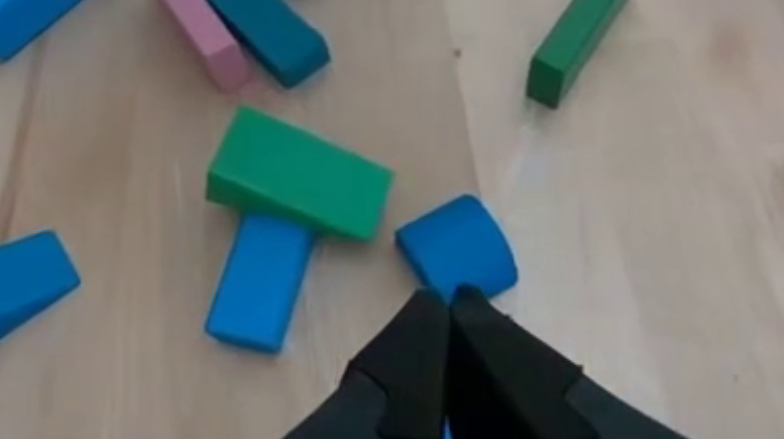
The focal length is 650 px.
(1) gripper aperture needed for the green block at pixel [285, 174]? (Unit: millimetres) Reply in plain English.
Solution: The width of the green block at pixel [285, 174] is 31 mm.
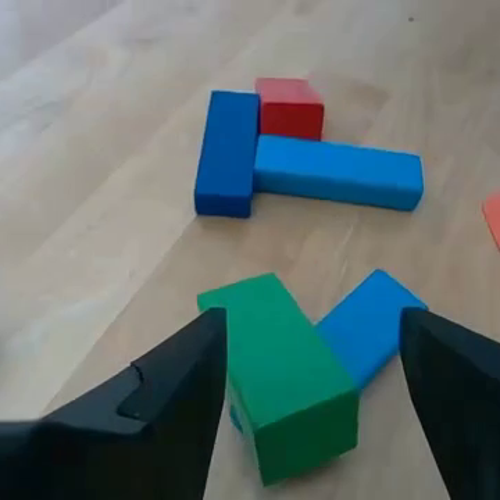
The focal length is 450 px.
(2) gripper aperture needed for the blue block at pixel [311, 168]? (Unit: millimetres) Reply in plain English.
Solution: The width of the blue block at pixel [311, 168] is 27 mm.
